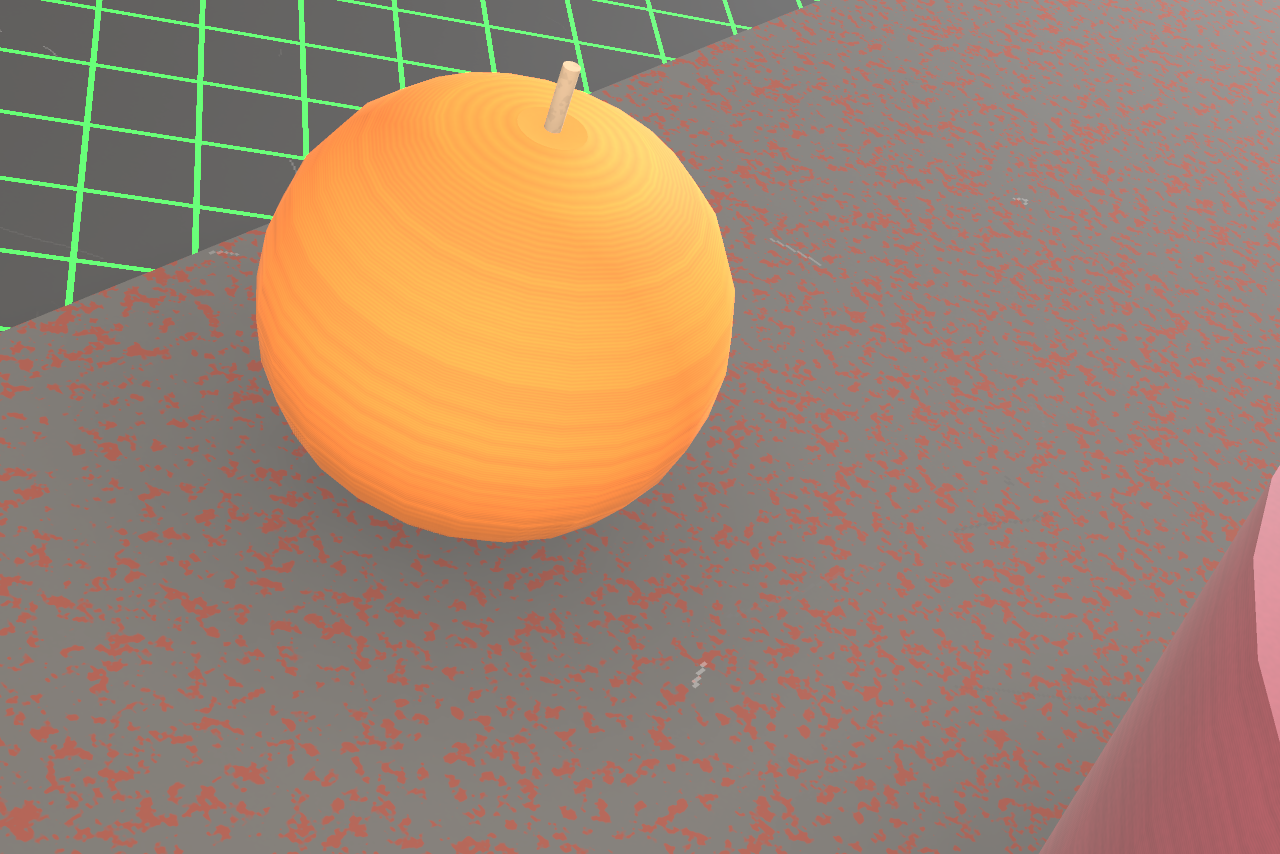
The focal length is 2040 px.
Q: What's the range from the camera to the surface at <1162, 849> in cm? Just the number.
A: 20.1
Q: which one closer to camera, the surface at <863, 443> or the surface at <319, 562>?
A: surface at <319, 562>
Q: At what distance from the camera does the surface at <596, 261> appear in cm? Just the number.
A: 27.1
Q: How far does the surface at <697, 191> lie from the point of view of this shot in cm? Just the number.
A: 29.4
